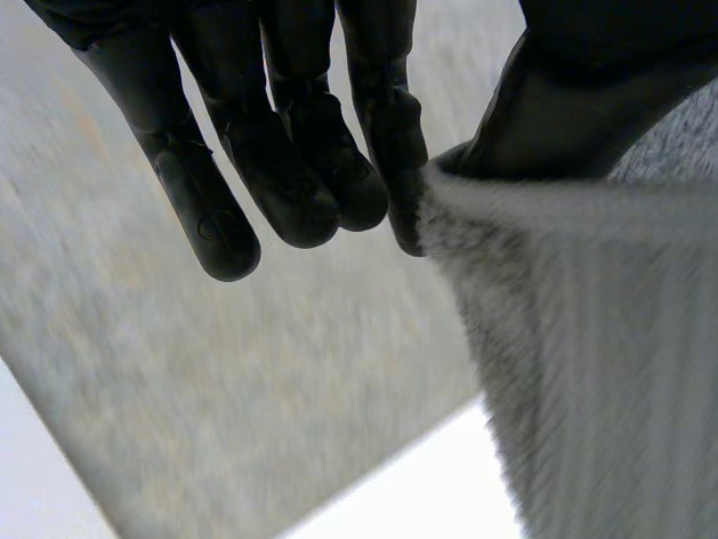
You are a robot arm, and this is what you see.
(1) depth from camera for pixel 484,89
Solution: 68.2 centimetres.
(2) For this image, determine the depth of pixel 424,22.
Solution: 66.5 centimetres.
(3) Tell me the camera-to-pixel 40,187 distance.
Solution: 55.4 centimetres.
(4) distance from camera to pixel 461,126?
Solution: 67.0 centimetres.
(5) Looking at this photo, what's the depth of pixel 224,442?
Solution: 58.5 centimetres.
